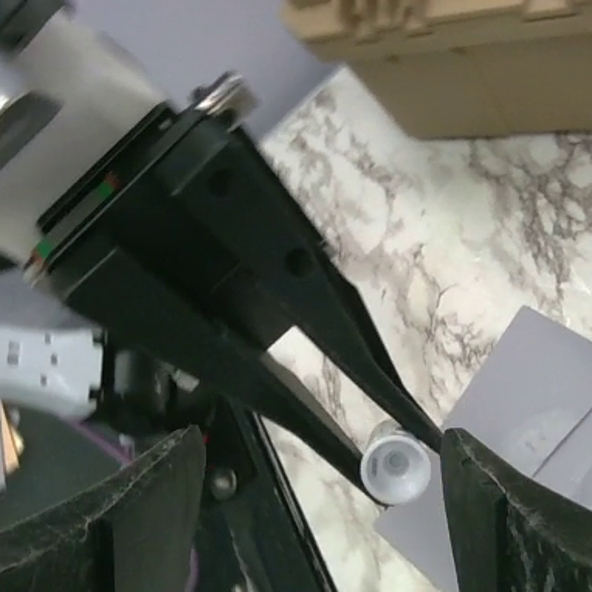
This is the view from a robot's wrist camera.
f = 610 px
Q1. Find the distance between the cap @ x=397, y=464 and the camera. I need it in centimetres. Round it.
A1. 17 centimetres, roughly.

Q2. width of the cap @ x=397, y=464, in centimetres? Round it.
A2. Around 2 centimetres across.

